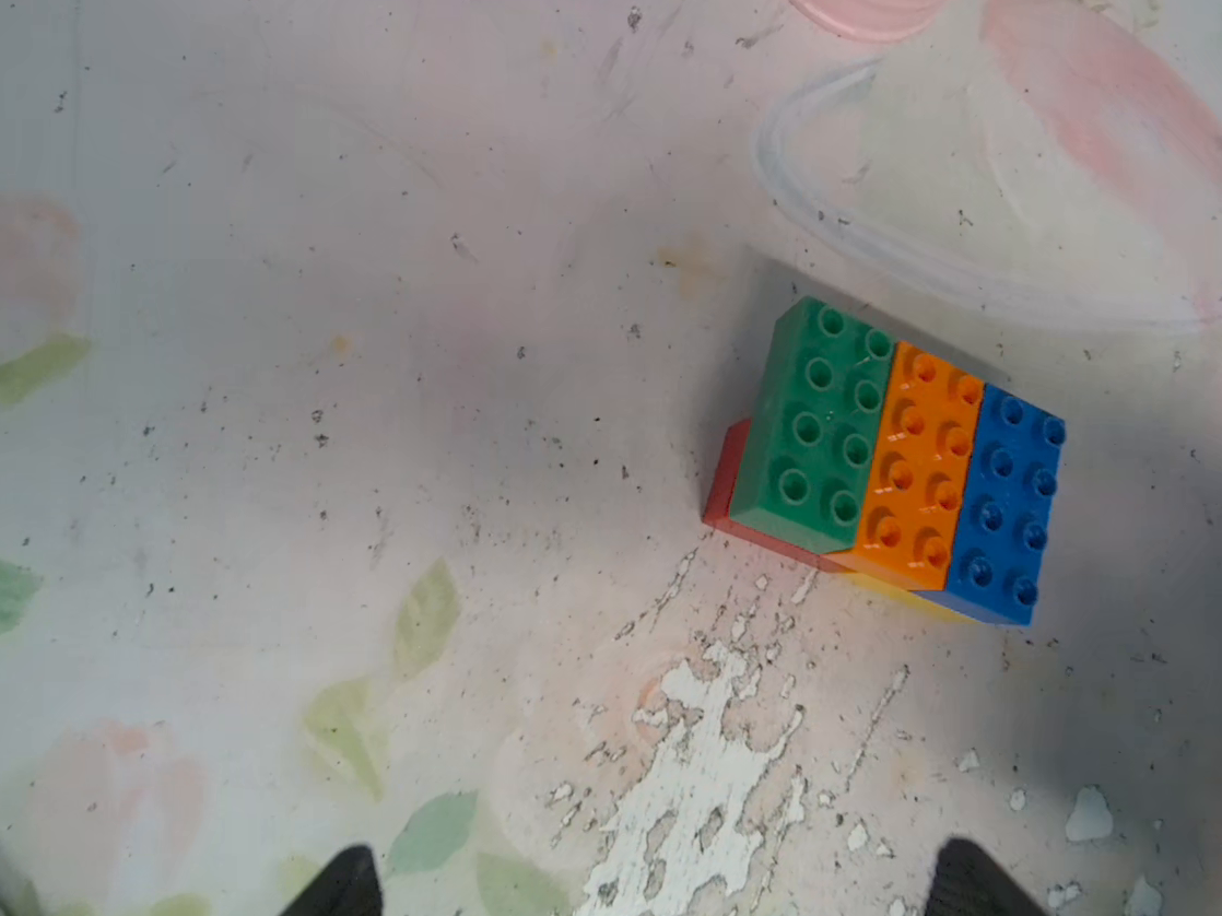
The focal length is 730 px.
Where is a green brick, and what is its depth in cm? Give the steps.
Location: (800, 488)
Opposite edges: (754, 411), (874, 439)
Size in pixels = √((874 − 754)² + (439 − 411)²) = 123 px
Actual size ≈ 3.5 cm
Depth = focal length × actual size / size in pixels = 730 × 3.5 / 123 = 20.8 cm
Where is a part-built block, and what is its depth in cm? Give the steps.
Location: (931, 397)
Opposite edges: (885, 582), (951, 365)
Size in pixels = √((951 − 885)² + (582 − 365)²) = 227 px
Actual size ≈ 6.6 cm
Depth = focal length × actual size / size in pixels = 730 × 6.6 / 227 = 21.2 cm
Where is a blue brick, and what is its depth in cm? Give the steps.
Location: (1003, 524)
Opposite edges: (972, 617), (1039, 408)
Size in pixels = √((1039 − 972)² + (617 − 408)²) = 219 px
Actual size ≈ 6.6 cm
Depth = focal length × actual size / size in pixels = 730 × 6.6 / 219 = 22.0 cm
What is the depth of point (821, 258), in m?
0.266
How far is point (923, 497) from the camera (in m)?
0.219
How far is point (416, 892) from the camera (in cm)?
19.9
